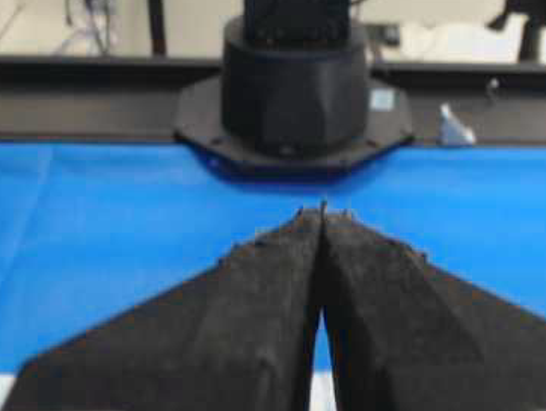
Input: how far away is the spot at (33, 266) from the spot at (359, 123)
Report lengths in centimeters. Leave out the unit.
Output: 28.2
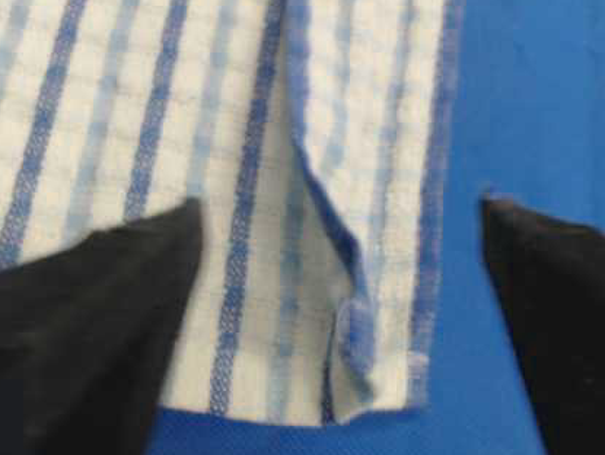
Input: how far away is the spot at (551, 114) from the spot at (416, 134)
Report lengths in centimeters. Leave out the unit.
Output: 4.2
